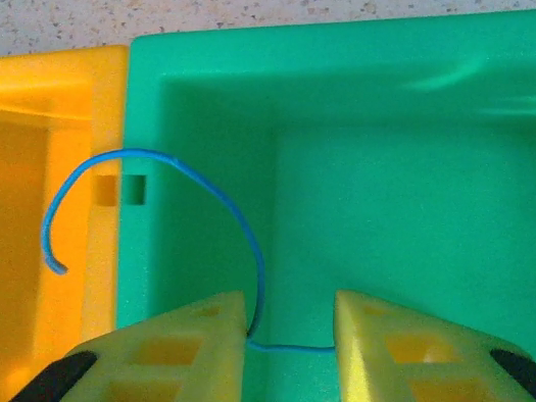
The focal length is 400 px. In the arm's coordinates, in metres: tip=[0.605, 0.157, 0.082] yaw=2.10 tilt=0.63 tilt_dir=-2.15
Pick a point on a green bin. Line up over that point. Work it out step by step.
Green bin: at (415, 46)
Where the gripper would land: (336, 268)
Error right in the picture: about 0.030 m
Error up in the picture: about 0.053 m
Picture right, in the arm's axes = (cos(yaw), sin(yaw)) = (cos(2.10), sin(2.10)) = (-0.505, 0.863)
Picture up, in the arm's axes = (-sin(yaw), cos(yaw)) = (-0.863, -0.505)
Move = error right * picture right + error up * picture up = 0.030 * (-0.505, 0.863) + 0.053 * (-0.863, -0.505) = (-0.061, -0.001) m
Target = tip + move = (0.605, 0.157) + (-0.061, -0.001) = (0.544, 0.156) m
Length of the move = sqrt((-0.061)^2 + (-0.001)^2) = 0.061 m
Already lined up (within 0.02 m)? 0.061 >= 0.02, so no
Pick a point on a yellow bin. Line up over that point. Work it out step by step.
Yellow bin: at (16, 168)
Where the gripper would land: (336, 268)
Error right in the picture: about -0.140 m
Error up in the picture: about 0.039 m
Picture right, in the arm's axes = (cos(yaw), sin(yaw)) = (cos(2.10), sin(2.10)) = (-0.505, 0.863)
Picture up, in the arm's axes = (-sin(yaw), cos(yaw)) = (-0.863, -0.505)
Move = error right * picture right + error up * picture up = -0.140 * (-0.505, 0.863) + 0.039 * (-0.863, -0.505) = (0.037, -0.141) m
Target = tip + move = (0.605, 0.157) + (0.037, -0.141) = (0.642, 0.016) m
Length of the move = sqrt(0.037^2 + (-0.141)^2) = 0.146 m
Already lined up (within 0.02 m)? 0.146 >= 0.02, so no
